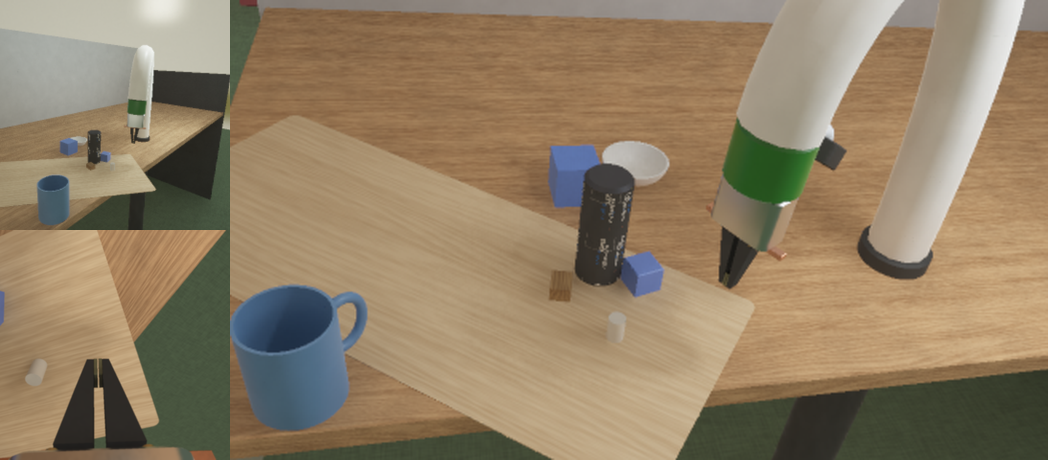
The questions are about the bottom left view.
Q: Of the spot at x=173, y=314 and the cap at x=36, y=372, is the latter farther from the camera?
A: no
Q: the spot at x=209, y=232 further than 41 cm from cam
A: no
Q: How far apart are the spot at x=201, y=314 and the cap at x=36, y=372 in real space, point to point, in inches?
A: It comes to 46.2 in.
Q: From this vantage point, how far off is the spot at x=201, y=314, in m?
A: 1.230 m, roughly.
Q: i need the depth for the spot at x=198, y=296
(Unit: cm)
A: It's 117.2 cm away.
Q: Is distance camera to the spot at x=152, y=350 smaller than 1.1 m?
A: no
